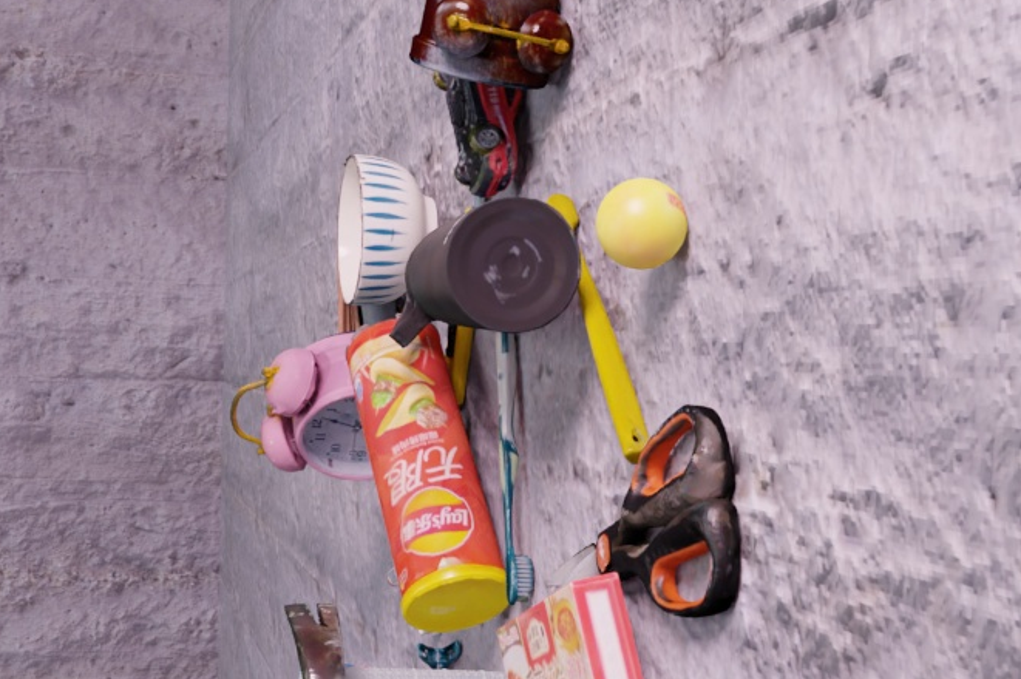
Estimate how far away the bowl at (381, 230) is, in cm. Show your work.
Opposite edges: (386, 158), (382, 305)
Physical span parallel to the image plane ≈ 11.4 cm
Span in the image = sqrt((386 - 382)^2 + (305 - 158)^2) = 147 px
Focal length ≈ 1420 px
Depth = focal length * physical span / span in the image = 1420 * 11.4 / 147 = 110.1 cm
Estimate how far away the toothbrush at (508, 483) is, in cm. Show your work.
Opposite edges: (503, 333), (522, 602)
Physical span parallel to the image plane ≈ 16.5 cm
Span in the image = sqrt((522 - 503)^2 + (602 - 333)^2) = 270 px
Depth = focal length * physical span / span in the image = 1420 * 16.5 / 270 = 86.8 cm
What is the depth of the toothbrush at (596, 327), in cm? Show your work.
Opposite edges: (555, 194), (639, 455)
Physical span parallel to the image plane ≈ 14.1 cm
Span in the image = sqrt((639 - 555)^2 + (455 - 194)^2) = 274 px
Depth = focal length * physical span / span in the image = 1420 * 14.1 / 274 = 73.1 cm
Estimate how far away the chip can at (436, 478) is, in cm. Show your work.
Opposite edges: (394, 322), (460, 630)
Physical span parallel to the image plane ≈ 20.8 cm
Span in the image = sqrt((460 - 394)^2 + (630 - 322)^2) = 315 px
Depth = focal length * physical span / span in the image = 1420 * 20.8 / 315 = 93.8 cm
